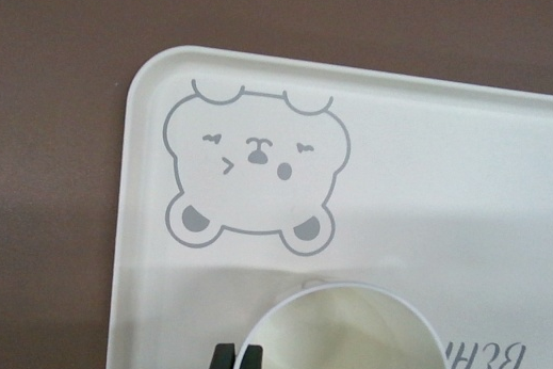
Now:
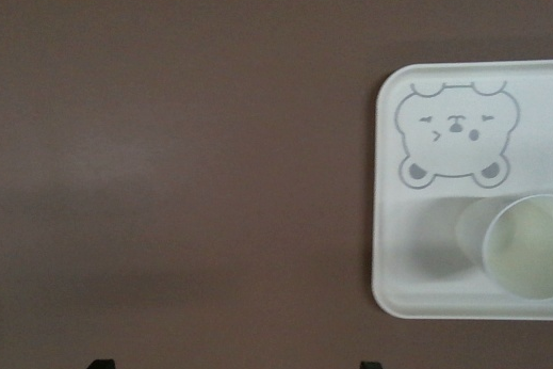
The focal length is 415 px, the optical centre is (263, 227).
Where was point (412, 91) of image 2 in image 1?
[193, 91]
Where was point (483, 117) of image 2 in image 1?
[298, 147]
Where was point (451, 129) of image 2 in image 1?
[250, 158]
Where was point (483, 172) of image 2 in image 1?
[296, 230]
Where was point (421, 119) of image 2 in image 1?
[205, 138]
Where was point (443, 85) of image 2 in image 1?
[241, 90]
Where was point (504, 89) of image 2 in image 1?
[330, 108]
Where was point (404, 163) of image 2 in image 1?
[174, 204]
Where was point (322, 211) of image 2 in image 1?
[33, 272]
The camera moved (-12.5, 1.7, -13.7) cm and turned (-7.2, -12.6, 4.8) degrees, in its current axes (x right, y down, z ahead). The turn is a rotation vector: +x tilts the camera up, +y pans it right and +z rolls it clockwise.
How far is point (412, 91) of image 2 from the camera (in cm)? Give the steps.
Match in image 1: (193, 91)
Lens distortion: small
Without the rotation = (193, 91) rotated by (7.2, 12.6, -4.8) degrees = (270, 36)
Shift in x = 270 - 412 = -142 px
Pixels from centre = 270 - 263 = 7 px
Depth = (focal length * move right - pixels from centre * move ahead) / shift = (415 * (-12.5) - 7 * (-13.7)) / (-142) = (-5187.5 - (-95.9)) / (-142) = -5091.6 / (-142) = 35.9 cm
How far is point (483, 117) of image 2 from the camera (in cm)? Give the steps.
Match in image 1: (298, 147)
Lens distortion: small
Without the rotation = (298, 147) rotated by (7.2, 12.6, -4.8) degrees = (386, 79)
Shift in x = 386 - 483 = -97 px
Pixels from centre = 386 - 263 = 123 px
Depth = (focal length * move right - pixels from centre * move ahead) / shift = (415 * (-12.5) - 123 * (-13.7)) / (-97) = (-5187.5 - (-1685.1)) / (-97) = -3502.4 / (-97) = 36.1 cm
